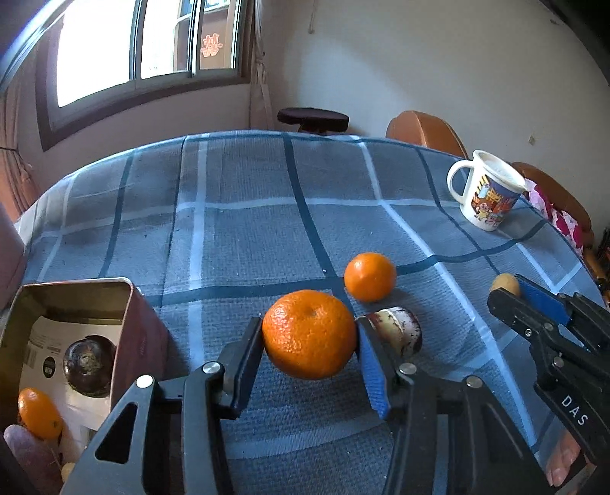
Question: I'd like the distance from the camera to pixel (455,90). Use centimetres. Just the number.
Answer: 145.5

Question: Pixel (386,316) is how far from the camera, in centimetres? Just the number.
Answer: 12.6

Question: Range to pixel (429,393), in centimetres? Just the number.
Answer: 6.2

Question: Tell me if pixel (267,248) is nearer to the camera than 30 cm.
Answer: yes

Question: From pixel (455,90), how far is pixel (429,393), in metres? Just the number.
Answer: 2.607

